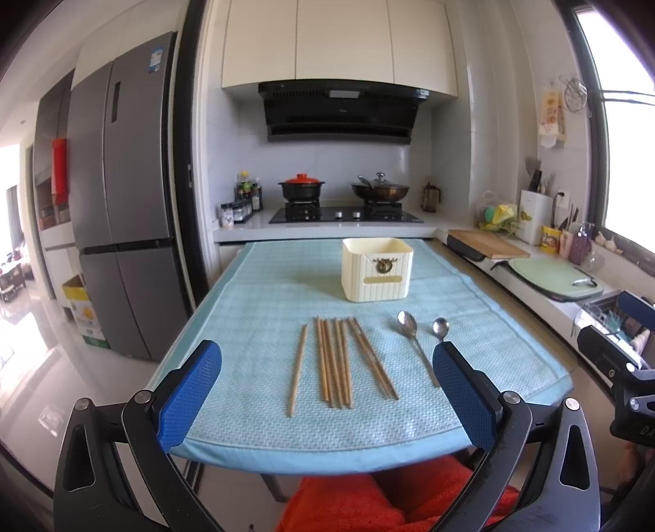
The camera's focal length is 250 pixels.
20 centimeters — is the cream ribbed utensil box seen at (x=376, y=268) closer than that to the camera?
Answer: No
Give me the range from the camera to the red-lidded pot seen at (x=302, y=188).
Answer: 122.7 centimeters
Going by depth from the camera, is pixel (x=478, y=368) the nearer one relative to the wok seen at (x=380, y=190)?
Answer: Yes
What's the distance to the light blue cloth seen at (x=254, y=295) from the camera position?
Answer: 64.2 centimeters
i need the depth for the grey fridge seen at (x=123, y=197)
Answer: 89.3 centimeters
